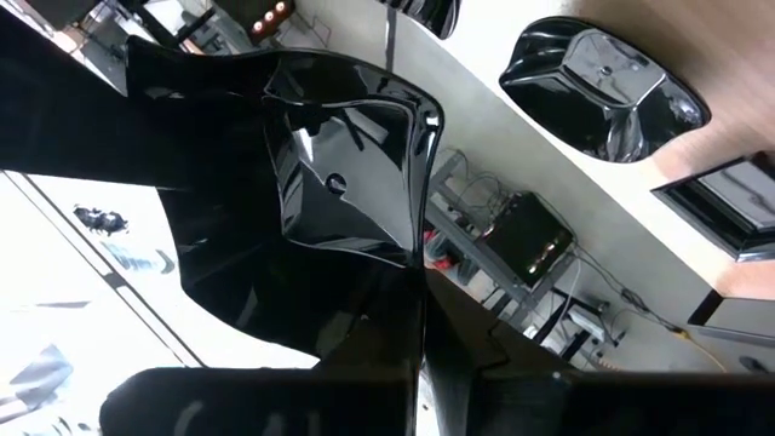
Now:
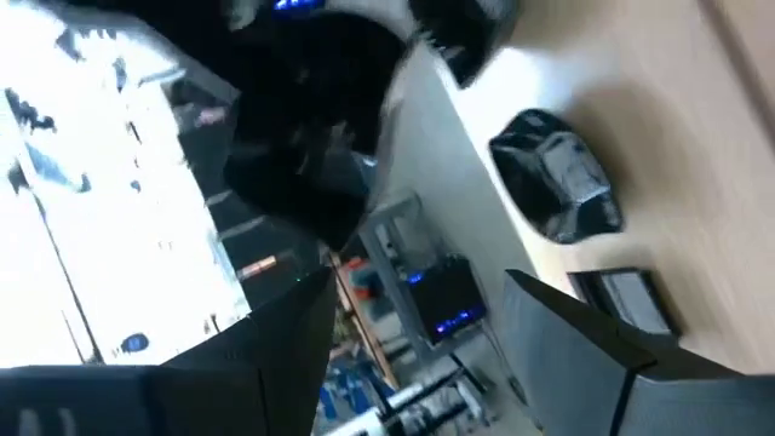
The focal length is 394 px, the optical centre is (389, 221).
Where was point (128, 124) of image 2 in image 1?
hidden
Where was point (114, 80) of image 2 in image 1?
hidden
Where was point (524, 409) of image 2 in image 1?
[650, 316]
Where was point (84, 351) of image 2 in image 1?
hidden
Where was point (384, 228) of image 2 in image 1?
[439, 194]
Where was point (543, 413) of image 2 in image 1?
on the gripper
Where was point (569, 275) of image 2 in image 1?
[656, 192]
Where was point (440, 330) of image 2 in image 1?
[532, 270]
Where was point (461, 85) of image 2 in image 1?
[441, 37]
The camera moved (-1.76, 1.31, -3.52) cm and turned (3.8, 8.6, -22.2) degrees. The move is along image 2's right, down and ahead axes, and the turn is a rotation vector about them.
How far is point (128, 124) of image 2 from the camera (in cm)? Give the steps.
In image 1: hidden, so can't triangulate
Depth by eye: about 291.4 cm
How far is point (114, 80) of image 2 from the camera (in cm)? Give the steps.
In image 1: hidden, so can't triangulate
Depth by eye: about 284.2 cm
